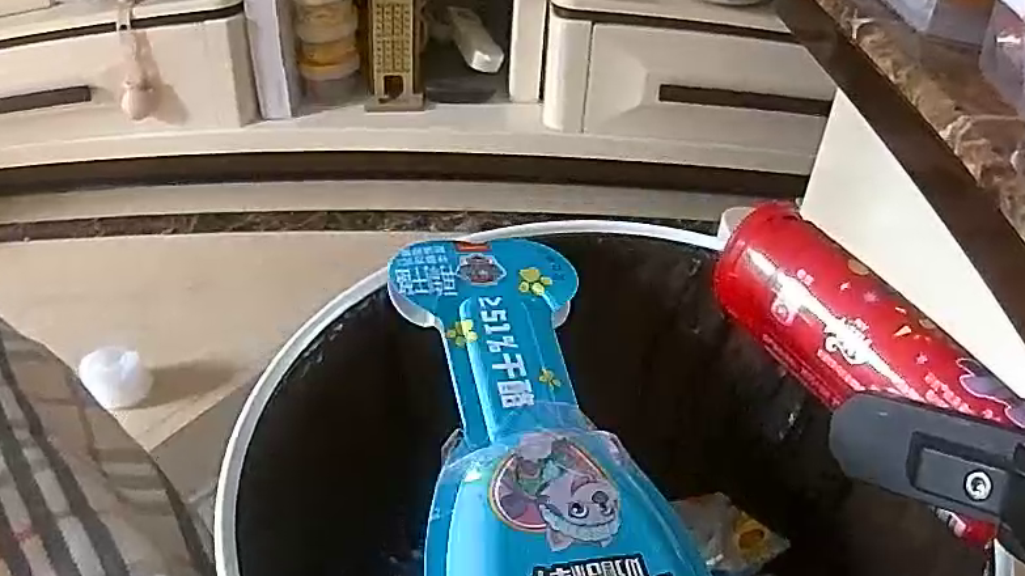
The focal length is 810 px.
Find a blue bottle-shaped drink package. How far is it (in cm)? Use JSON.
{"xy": [564, 543], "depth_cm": 11.0}
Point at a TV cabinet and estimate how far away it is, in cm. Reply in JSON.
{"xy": [185, 72], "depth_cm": 91.7}
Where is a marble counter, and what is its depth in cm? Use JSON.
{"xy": [1009, 177], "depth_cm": 43.8}
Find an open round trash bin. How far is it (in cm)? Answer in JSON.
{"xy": [276, 399], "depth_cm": 19.9}
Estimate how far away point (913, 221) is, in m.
0.645
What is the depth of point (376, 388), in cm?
23.7
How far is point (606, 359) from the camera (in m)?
0.279
